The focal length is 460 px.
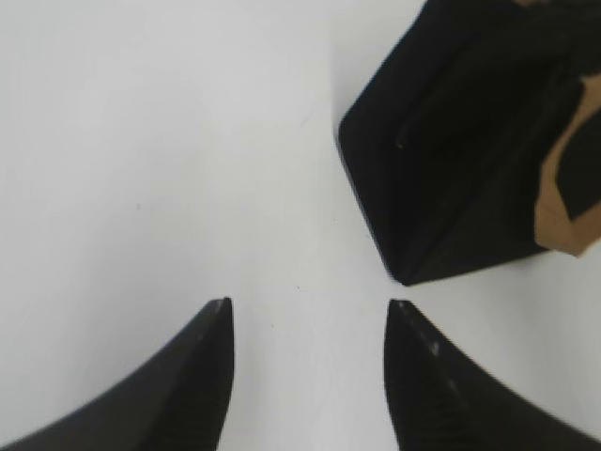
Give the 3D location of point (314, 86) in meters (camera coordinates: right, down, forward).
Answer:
(0.012, -0.111, 0.418)

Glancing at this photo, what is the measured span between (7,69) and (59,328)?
222mm

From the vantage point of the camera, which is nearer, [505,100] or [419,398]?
[419,398]

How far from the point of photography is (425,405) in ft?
0.286

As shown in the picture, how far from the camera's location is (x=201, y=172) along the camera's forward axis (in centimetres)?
37.0

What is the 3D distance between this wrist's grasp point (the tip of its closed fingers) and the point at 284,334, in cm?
21.6

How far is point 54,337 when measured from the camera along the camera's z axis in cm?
30.8

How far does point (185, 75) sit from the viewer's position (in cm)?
40.4

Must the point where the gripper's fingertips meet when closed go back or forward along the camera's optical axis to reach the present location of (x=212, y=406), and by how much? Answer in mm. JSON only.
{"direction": "back", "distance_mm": 23}

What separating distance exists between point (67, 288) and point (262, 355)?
142mm

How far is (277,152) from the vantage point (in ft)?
1.268

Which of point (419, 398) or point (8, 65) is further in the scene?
point (8, 65)

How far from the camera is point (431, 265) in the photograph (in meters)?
0.322

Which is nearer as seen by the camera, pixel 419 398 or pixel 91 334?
pixel 419 398

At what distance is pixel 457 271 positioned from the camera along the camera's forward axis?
0.347 m

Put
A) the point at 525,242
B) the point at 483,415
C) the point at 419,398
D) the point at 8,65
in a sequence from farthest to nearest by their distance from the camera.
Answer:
1. the point at 8,65
2. the point at 525,242
3. the point at 419,398
4. the point at 483,415

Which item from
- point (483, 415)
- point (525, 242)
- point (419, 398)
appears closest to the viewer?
point (483, 415)

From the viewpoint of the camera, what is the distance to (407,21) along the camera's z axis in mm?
465

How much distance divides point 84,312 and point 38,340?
0.031 metres

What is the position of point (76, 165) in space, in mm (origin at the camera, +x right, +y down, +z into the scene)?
(-172, -34, 358)

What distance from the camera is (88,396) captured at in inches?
11.71

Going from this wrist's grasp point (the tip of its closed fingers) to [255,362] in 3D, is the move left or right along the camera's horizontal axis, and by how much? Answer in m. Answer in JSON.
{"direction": "left", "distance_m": 0.033}

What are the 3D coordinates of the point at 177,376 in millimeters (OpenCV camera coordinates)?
(-21, 29, 81)

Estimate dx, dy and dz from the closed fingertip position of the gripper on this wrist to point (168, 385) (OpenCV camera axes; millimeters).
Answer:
(-25, -6, -42)

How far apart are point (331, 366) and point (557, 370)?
170 mm

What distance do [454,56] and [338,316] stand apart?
19.1cm

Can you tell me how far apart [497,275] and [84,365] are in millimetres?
307
